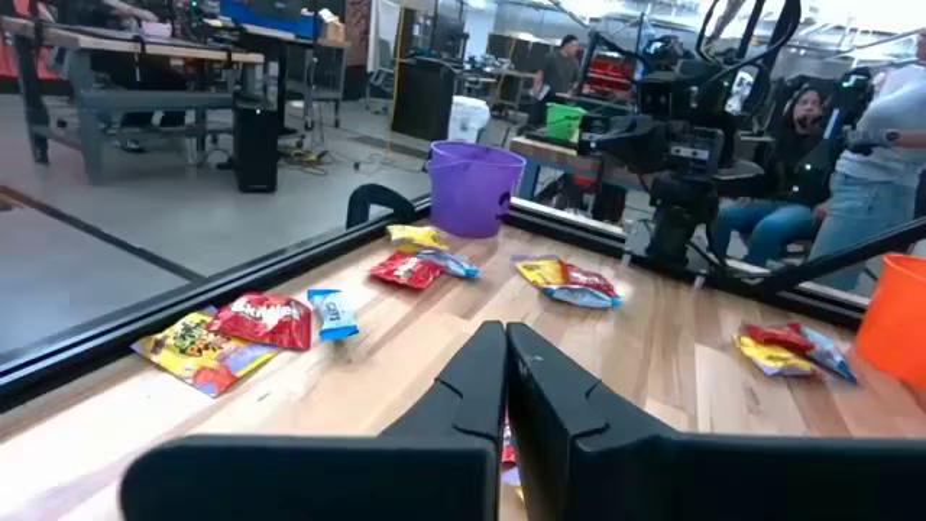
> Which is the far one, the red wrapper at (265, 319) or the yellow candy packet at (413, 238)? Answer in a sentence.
Of the red wrapper at (265, 319) and the yellow candy packet at (413, 238), the one farther from the camera is the yellow candy packet.
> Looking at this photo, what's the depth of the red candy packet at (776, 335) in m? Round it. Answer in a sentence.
From the viewpoint of this photo, the red candy packet at (776, 335) is 0.53 meters away.
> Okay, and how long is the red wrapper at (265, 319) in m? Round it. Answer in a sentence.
The true length of the red wrapper at (265, 319), not its pixel size, is 0.07 meters.
